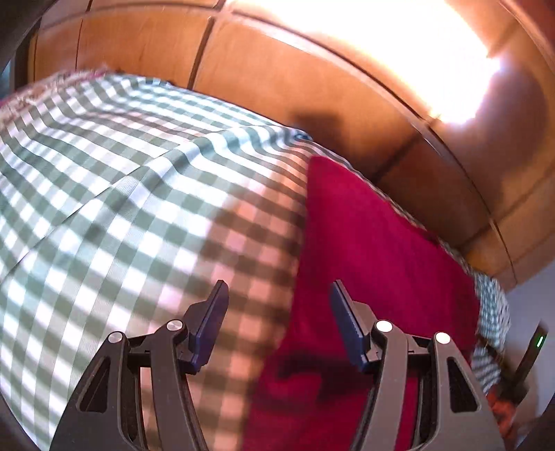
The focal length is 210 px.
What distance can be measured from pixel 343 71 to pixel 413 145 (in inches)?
7.53

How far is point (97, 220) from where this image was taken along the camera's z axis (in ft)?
0.353

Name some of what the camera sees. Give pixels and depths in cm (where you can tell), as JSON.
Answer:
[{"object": "checked bedcover", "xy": [104, 173], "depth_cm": 13.5}, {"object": "wooden panelling", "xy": [399, 42]}]

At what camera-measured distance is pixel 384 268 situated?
0.598 ft

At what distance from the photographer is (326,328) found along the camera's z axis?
141mm

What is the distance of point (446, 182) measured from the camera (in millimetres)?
350

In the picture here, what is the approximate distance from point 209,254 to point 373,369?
130mm

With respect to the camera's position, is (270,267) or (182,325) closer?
(182,325)

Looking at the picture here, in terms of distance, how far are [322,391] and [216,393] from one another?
7.3 cm

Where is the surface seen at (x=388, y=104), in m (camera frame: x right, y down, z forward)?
(0.196, -0.220, 0.283)

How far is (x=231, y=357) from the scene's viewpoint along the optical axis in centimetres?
12.0

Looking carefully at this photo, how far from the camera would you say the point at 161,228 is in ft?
0.473

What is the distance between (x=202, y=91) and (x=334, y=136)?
10.67 inches

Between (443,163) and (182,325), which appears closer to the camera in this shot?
(182,325)

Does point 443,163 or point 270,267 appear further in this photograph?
point 443,163

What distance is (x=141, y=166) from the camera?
15.0 centimetres

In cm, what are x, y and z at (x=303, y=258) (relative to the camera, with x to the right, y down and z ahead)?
(2.3, 2.2, 17.7)

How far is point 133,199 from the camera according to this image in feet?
0.423
